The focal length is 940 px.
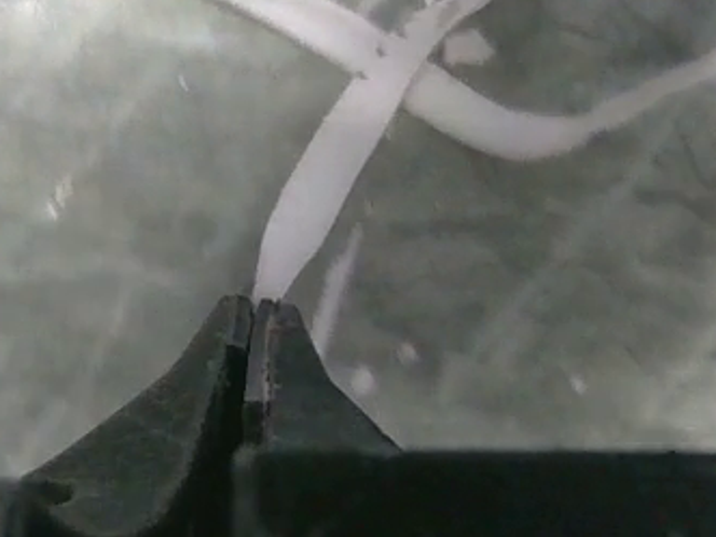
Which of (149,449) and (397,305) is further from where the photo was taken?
(397,305)

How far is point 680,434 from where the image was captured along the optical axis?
0.161 meters

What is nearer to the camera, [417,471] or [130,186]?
[417,471]

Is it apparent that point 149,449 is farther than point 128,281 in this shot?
No

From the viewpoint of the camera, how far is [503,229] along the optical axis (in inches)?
6.34

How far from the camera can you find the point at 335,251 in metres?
0.157

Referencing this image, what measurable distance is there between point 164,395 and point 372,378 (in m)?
0.059

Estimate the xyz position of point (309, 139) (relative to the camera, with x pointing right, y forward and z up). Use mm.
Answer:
(-8, 158, 22)

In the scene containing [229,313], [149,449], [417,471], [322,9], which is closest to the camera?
[417,471]

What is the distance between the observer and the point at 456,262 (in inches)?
6.28

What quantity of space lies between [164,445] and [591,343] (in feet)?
0.306

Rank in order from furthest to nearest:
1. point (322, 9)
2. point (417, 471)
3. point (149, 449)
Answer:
1. point (322, 9)
2. point (149, 449)
3. point (417, 471)

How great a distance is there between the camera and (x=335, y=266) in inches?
6.18

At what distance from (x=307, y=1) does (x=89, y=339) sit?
69 mm

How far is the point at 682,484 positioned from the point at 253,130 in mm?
130

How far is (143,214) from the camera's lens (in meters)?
0.154

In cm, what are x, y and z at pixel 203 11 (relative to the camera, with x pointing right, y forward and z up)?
(-2.7, 15.8, 4.4)

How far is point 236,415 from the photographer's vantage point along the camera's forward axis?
0.099 meters

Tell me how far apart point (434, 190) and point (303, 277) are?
0.027 meters

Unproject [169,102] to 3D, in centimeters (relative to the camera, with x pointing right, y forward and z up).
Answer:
(-3.2, 15.6, 2.8)

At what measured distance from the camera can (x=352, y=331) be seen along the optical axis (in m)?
0.156

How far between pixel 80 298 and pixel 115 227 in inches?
0.51

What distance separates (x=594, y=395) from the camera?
6.31 inches
